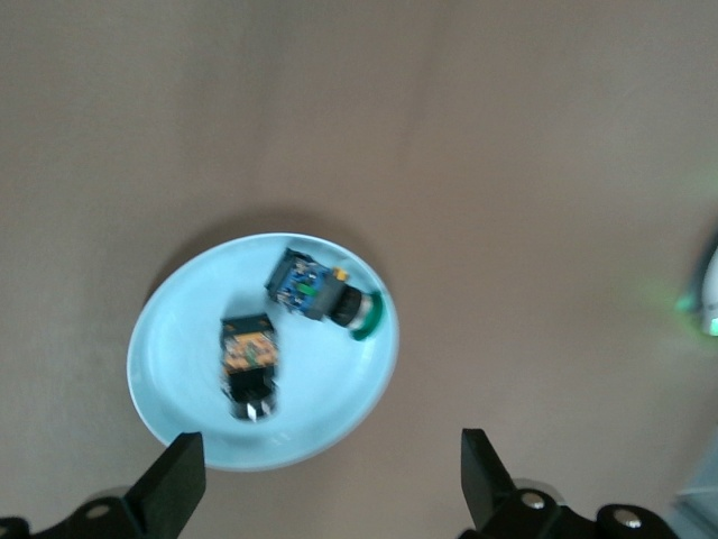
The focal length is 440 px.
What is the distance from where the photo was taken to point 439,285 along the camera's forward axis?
358mm

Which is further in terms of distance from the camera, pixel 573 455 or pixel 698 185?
pixel 573 455

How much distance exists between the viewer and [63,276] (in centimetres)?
25.4

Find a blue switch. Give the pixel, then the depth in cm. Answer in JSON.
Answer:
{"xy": [304, 284], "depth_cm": 27.9}

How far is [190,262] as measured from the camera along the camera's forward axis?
0.257 m

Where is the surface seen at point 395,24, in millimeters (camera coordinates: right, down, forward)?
(21, -159, 274)

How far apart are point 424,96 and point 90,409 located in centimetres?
30.9

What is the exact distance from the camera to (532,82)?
324mm

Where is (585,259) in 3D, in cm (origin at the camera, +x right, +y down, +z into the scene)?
(21.1, -1.4, 41.0)

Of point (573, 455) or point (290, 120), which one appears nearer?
point (290, 120)

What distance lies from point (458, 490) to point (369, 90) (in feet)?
1.326

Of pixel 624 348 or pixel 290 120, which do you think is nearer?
pixel 290 120

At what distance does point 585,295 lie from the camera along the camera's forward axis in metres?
0.428

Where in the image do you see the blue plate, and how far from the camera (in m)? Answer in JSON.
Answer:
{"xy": [181, 372], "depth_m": 0.300}

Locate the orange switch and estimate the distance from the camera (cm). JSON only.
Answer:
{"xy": [248, 357], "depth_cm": 28.2}

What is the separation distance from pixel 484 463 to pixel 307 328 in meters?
0.216

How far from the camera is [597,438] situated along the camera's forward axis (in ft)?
1.720

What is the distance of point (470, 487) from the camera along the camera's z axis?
13.5 cm

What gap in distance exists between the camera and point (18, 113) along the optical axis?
22.2 cm

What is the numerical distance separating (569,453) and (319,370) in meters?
0.356
